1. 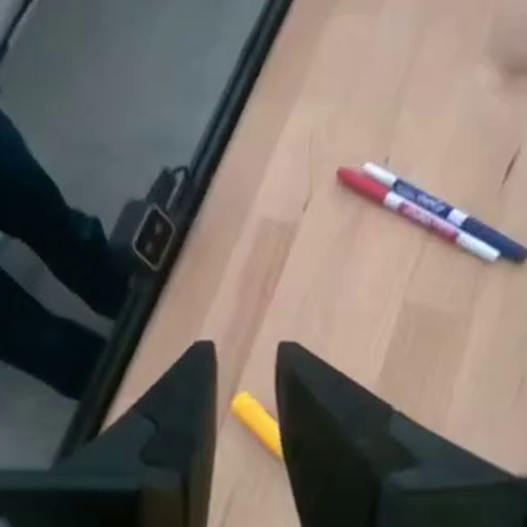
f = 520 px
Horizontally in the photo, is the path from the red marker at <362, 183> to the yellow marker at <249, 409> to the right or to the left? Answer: left
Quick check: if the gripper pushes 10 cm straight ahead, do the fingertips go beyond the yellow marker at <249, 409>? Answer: no
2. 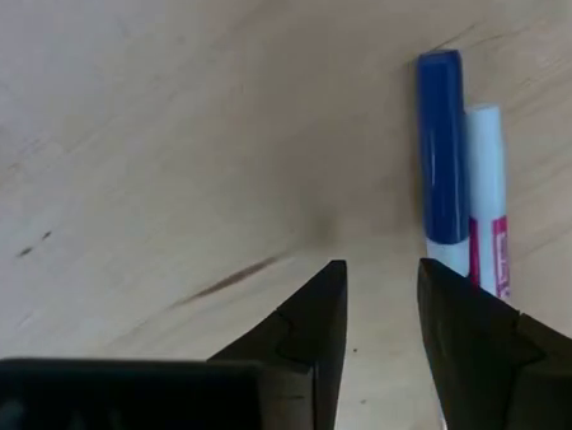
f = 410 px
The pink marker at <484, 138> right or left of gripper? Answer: right
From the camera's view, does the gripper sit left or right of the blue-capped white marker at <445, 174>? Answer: left
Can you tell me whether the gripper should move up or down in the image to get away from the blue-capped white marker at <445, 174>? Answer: down
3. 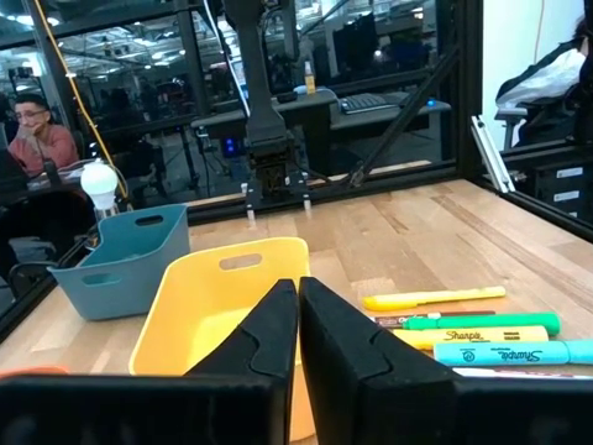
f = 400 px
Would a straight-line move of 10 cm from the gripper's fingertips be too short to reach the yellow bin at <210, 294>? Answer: yes
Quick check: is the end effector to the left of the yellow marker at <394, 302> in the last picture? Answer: yes
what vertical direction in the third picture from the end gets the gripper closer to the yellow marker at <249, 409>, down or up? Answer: down
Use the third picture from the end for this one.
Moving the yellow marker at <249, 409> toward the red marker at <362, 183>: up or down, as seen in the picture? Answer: up
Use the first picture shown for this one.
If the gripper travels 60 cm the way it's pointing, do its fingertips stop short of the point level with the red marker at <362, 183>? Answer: no
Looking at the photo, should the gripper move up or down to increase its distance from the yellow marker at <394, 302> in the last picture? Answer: up
